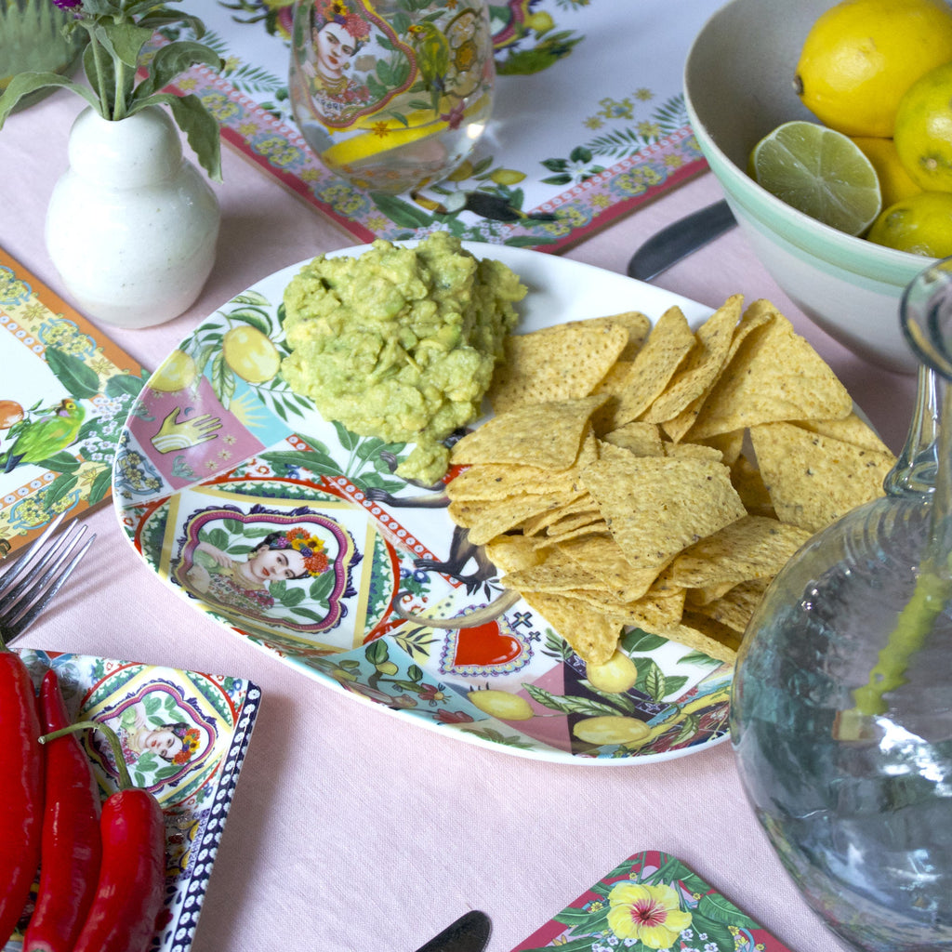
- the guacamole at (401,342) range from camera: 68.6 centimeters
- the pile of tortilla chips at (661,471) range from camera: 64.5 centimeters
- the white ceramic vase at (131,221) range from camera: 71.0 centimeters
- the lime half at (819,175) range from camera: 70.5 centimeters
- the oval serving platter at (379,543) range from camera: 67.4 centimeters
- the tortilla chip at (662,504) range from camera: 62.9 centimeters
